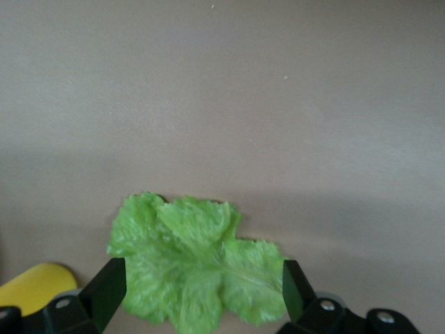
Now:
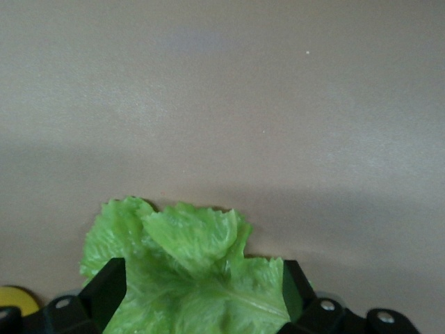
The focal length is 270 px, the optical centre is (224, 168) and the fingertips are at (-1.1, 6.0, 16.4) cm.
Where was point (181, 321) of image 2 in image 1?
[186, 289]
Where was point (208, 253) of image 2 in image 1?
[207, 235]
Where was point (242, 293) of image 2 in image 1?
[234, 268]
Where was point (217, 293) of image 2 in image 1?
[214, 267]
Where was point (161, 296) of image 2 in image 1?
[171, 270]
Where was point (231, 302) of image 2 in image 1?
[225, 274]
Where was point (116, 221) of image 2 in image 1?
[136, 211]
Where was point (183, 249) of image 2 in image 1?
[188, 232]
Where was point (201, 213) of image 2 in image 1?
[201, 204]
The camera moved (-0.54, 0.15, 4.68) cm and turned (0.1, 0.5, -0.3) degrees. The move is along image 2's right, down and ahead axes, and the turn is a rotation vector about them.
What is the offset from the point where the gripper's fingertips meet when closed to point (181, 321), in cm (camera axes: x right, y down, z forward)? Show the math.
Match in image 1: (186, 289)
Lens distortion: small
Corrected for the turn = (186, 289) rotated by (-0.1, -0.5, 0.3) degrees = (183, 290)
Shift in y = 290 - 321 = -31 px
Pixels from centre = 290 - 168 = 122 px
Depth = (focal length × move down - pixels from centre × move ahead) / shift = (270 × 0.15 - 122 × 4.68) / (-31) = (40.5 - 570.96) / (-31) = -530.46 / (-31) = 17.1 cm
Right of the camera = (x - centre x) × depth / focal length = (181 - 224) × 17.1 / 270 = -2.7 cm
Down from the camera = (y - centre y) × depth / focal length = (321 - 168) × 17.1 / 270 = 9.7 cm
Offset = (right, down, depth) - fingertips = (-2.7, 9.7, 17.1) - (-1.1, 6.0, 16.4) = (-1.6, 3.7, 0.7) cm
Between the fingers? no
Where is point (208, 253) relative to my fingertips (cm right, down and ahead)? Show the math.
Match in image 1: (207, 235)
Lens distortion: small
Corrected for the turn = (207, 235) rotated by (-0.1, -0.5, 0.3) degrees = (204, 235)
Shift in y = 235 - 253 = -18 px
Pixels from centre = 235 - 168 = 67 px
Depth = (focal length × move down - pixels from centre × move ahead) / shift = (270 × 0.15 - 67 × 4.68) / (-18) = (40.5 - 313.56) / (-18) = -273.06 / (-18) = 15.2 cm
Right of the camera = (x - centre x) × depth / focal length = (208 - 224) × 15.2 / 270 = -0.9 cm
Down from the camera = (y - centre y) × depth / focal length = (253 - 168) × 15.2 / 270 = 4.8 cm
Offset = (right, down, depth) - fingertips = (-0.9, 4.8, 15.2) - (-1.1, 6.0, 16.4) = (0.2, -1.2, -1.2) cm
Between the fingers? maybe
